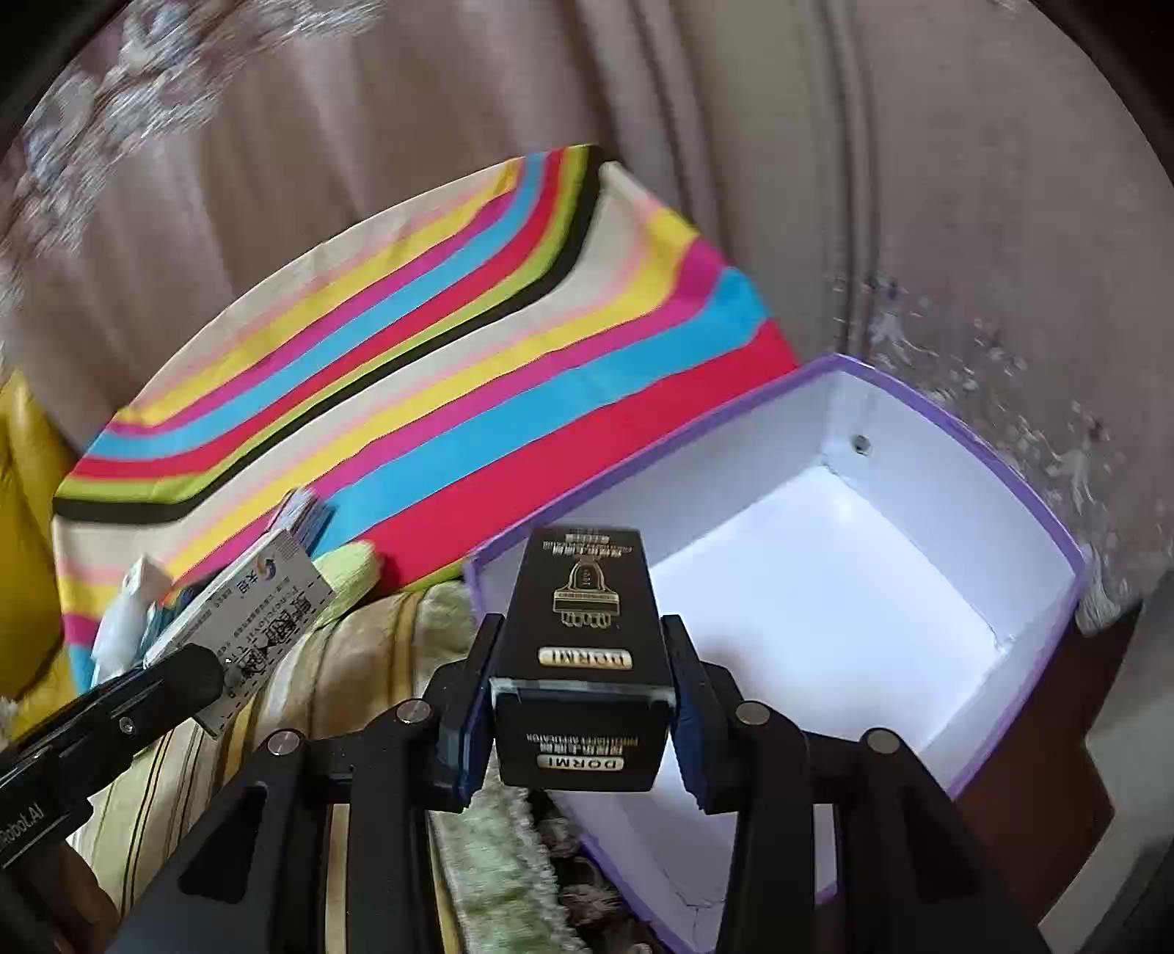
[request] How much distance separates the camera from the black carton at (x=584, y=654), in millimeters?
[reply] 92 millimeters
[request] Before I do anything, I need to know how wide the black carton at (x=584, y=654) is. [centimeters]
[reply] 3.6 centimeters
